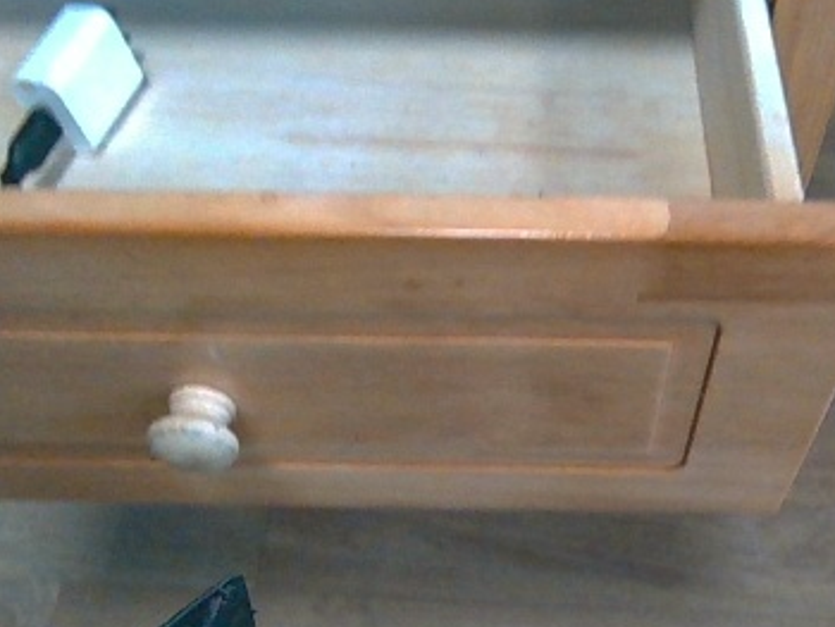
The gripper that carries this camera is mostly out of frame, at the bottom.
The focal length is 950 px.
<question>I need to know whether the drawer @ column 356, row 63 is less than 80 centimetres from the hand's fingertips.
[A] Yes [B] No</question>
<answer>A</answer>
